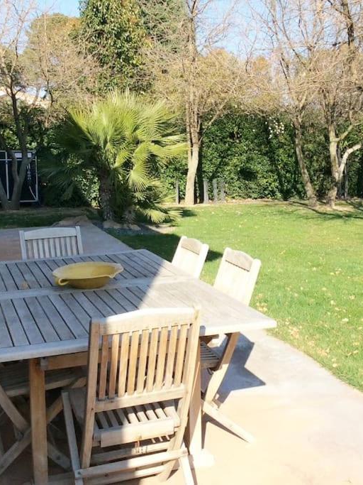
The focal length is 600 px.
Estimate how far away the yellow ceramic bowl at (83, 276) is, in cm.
318.6
